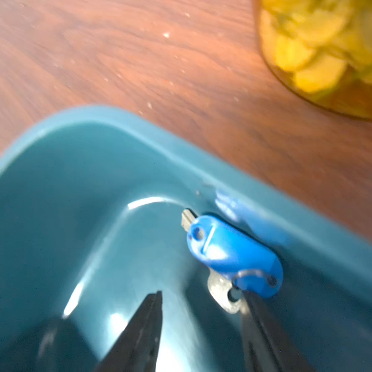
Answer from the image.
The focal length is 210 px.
claw alignment to the storage box at (78, 113) (m; use signs: + is right and up): (-0.040, 0.076)
TCP approach distance the storage box at (78, 113) (m): 0.014
